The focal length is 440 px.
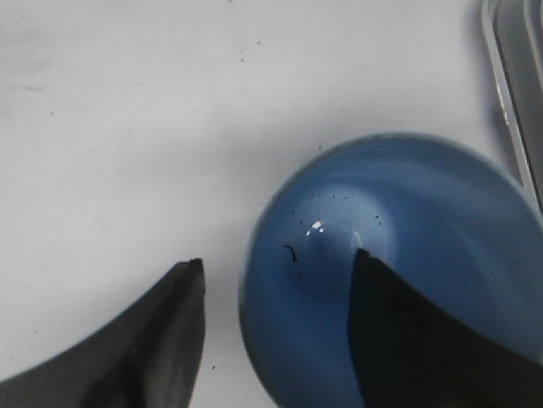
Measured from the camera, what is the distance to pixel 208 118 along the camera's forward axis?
17.7cm

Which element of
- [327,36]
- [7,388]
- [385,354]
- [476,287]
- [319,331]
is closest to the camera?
[7,388]

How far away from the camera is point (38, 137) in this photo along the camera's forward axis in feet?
0.568

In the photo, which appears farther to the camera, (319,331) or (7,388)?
(319,331)

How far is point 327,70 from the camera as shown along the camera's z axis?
0.180 metres

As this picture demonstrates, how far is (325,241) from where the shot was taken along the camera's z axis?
0.181 metres

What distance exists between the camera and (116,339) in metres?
0.081

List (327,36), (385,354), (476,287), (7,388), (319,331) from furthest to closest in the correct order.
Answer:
(327,36) → (319,331) → (476,287) → (385,354) → (7,388)

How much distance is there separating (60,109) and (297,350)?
5.06 inches

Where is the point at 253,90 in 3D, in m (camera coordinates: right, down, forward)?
(-0.008, -0.047, 0.178)

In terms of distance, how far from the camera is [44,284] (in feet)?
0.576

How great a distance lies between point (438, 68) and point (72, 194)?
159 millimetres

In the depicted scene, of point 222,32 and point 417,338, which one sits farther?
point 222,32

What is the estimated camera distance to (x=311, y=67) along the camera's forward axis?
0.179 meters

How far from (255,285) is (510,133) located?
11.7 cm

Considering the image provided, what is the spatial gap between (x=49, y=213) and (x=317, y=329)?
0.113 metres

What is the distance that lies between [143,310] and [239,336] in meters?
0.094

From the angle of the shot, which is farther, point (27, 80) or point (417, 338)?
point (27, 80)

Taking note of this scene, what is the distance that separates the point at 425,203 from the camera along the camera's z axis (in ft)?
0.479

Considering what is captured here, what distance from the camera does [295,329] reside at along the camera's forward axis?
15.3cm

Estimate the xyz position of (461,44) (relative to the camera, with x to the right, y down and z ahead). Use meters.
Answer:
(0.081, -0.068, 0.183)

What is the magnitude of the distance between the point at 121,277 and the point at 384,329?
11.4 centimetres

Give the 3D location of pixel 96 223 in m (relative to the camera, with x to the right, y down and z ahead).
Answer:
(-0.070, 0.008, 0.176)
